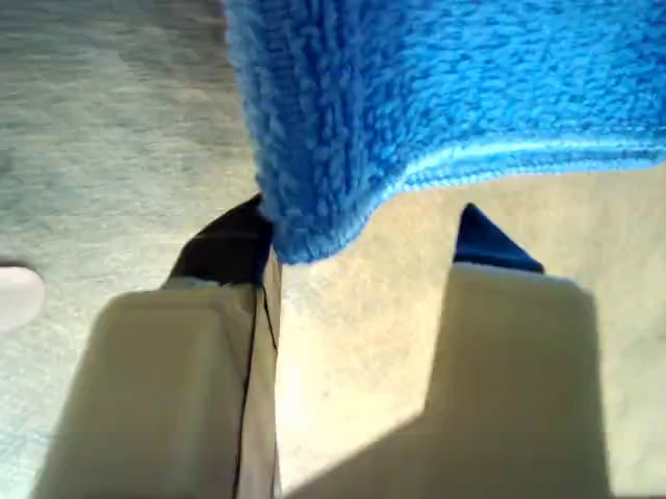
Point column 17, row 271 appears at a camera distance of 9 cm.
